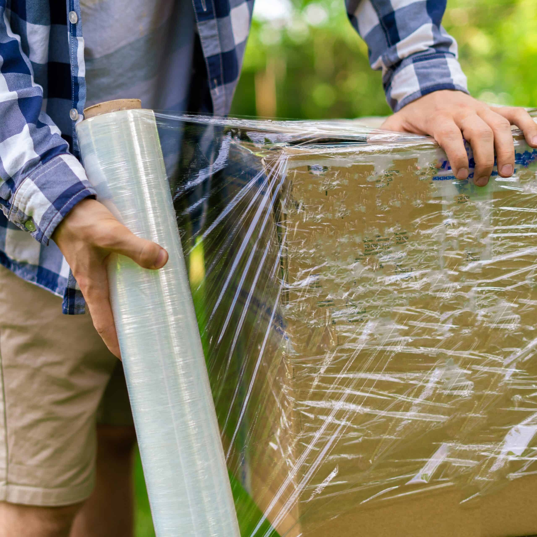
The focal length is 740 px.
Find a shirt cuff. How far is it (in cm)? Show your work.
Pixel: (48, 196)
Edge pixels: (18, 226), (80, 164)
Span in the image = sqrt((80 - 18)**2 + (226 - 164)**2) = 88 px
Physical span ~ 8.4 cm
Depth = focal length * physical span / span in the image = 740 * 8.4 / 88 = 70.6 cm
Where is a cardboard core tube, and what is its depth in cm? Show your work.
Pixel: (111, 107)
Edge pixels: (84, 112), (141, 101)
Span in the image = sqrt((141 - 84)**2 + (112 - 101)**2) = 58 px
Physical span ~ 5.6 cm
Depth = focal length * physical span / span in the image = 740 * 5.6 / 58 = 71.4 cm
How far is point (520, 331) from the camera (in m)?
0.790
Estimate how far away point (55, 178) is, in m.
0.696
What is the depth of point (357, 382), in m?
0.760
